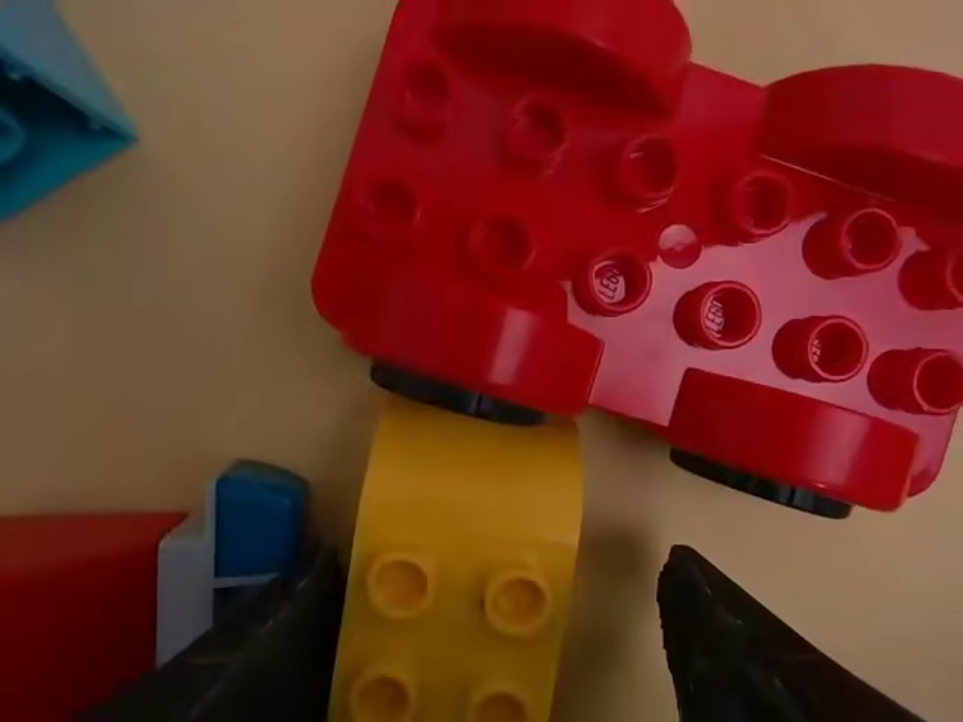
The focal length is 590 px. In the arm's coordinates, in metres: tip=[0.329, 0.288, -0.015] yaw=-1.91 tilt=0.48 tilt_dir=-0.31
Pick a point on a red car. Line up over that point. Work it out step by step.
Red car: at (677, 247)
Spot straight below the gripper: (497, 579)
Gap right in the picture ≈ 0.026 m
Gap up in the picture ≈ 0.050 m
Picture right, in the arm's axes = (cos(yaw), sin(yaw)) = (cos(-1.91), sin(-1.91)) = (-0.333, -0.943)
Picture up, in the arm's axes = (-sin(yaw), cos(yaw)) = (0.943, -0.333)
Move = gap right × picture right + gap up × picture up = 0.026 × (-0.333, -0.943) + 0.050 × (0.943, -0.333) = (0.038, -0.041) m
New position = tip + move = (0.329, 0.288) + (0.038, -0.041) = (0.367, 0.247) m
Length of the move = √(0.038² + (-0.041)²) = 0.056 m
Already lined up (within 0.02 m)? 0.056 ≥ 0.02, so no
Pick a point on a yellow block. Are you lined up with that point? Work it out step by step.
Yellow block: at (452, 579)
Spot straight below the gripper: (497, 579)
Gap right in the picture ≈ -0.006 m
Gap up in the picture ≈ 0.005 m
Picture right, in the arm's axes = (cos(yaw), sin(yaw)) = (cos(-1.91), sin(-1.91)) = (-0.333, -0.943)
Picture up, in the arm's axes = (-sin(yaw), cos(yaw)) = (0.943, -0.333)
Move = gap right × picture right + gap up × picture up = -0.006 × (-0.333, -0.943) + 0.005 × (0.943, -0.333) = (0.007, 0.004) m
New position = tip + move = (0.329, 0.288) + (0.007, 0.004) = (0.336, 0.292) m
Length of the move = √(0.007² + 0.004²) = 0.008 m
Lined up (within 0.02 m)? 0.008 < 0.02, so yes
